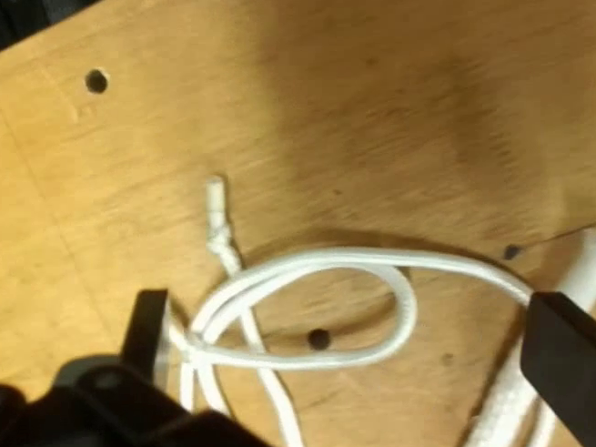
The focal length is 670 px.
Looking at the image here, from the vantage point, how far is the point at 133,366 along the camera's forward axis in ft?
0.394

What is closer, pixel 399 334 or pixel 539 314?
pixel 539 314

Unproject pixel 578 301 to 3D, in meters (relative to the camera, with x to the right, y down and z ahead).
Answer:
(0.094, 0.027, 0.240)

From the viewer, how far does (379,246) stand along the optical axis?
255 mm

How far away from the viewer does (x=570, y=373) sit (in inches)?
5.80

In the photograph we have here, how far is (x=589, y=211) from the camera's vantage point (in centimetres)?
24.7

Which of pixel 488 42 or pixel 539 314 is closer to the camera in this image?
pixel 539 314

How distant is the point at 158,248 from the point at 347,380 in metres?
0.092

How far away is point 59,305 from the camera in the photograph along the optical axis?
26.9cm

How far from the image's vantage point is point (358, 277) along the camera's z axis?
259mm

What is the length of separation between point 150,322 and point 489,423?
176 millimetres

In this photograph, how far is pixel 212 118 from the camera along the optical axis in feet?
0.806

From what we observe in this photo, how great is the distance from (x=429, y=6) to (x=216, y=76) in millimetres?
77

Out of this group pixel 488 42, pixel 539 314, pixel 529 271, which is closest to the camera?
pixel 539 314

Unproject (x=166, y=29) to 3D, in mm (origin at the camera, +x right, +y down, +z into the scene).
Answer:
(-48, -70, 238)

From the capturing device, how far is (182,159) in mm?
250

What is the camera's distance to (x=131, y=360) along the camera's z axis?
0.122 meters

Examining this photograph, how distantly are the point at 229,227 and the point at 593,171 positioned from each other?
0.129 metres

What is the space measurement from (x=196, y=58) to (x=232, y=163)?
0.040 m

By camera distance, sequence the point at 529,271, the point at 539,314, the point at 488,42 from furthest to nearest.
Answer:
the point at 529,271 → the point at 488,42 → the point at 539,314

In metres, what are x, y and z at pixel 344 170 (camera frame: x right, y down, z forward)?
(0.016, -0.019, 0.248)

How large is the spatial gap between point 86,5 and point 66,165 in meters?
0.063

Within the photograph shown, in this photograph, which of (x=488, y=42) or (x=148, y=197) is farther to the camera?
(x=148, y=197)
